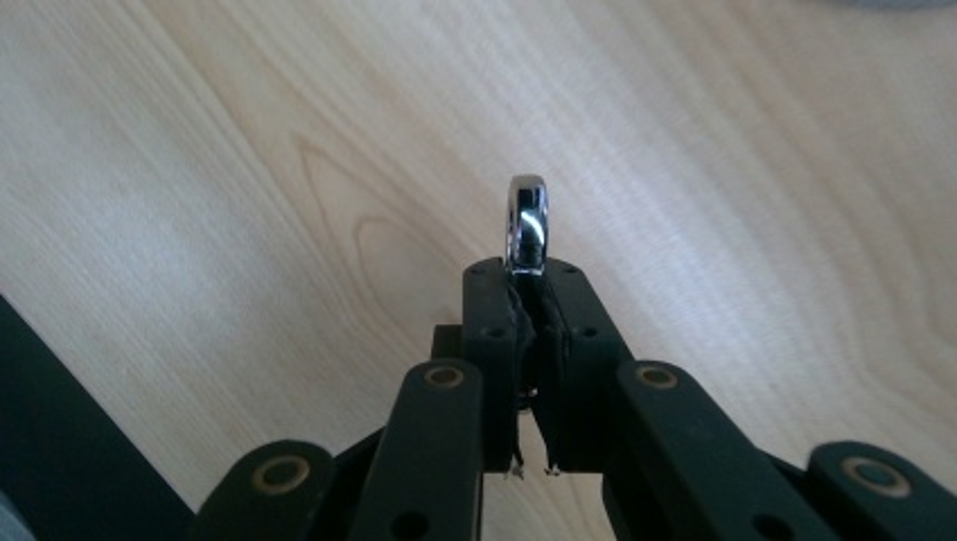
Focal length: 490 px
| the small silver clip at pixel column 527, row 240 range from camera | 98 millimeters |
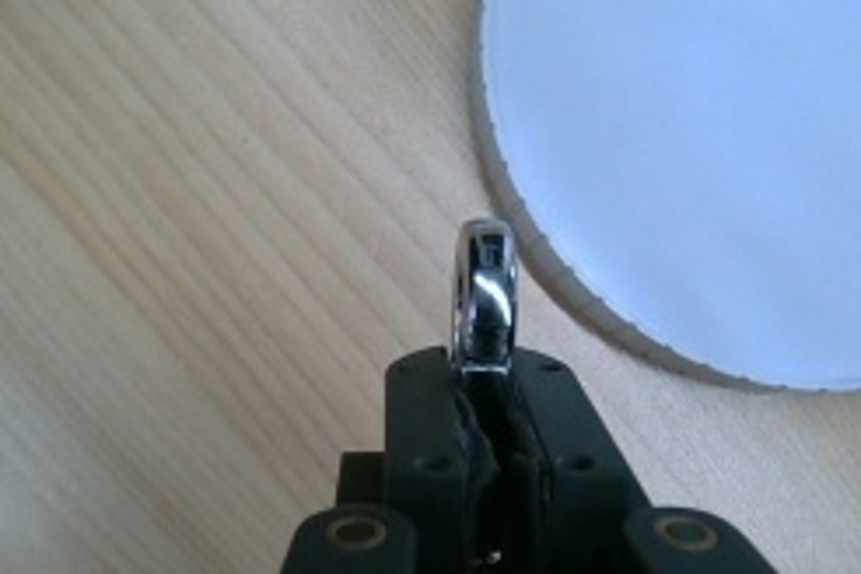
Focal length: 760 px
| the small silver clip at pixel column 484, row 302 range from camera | 97 millimeters |
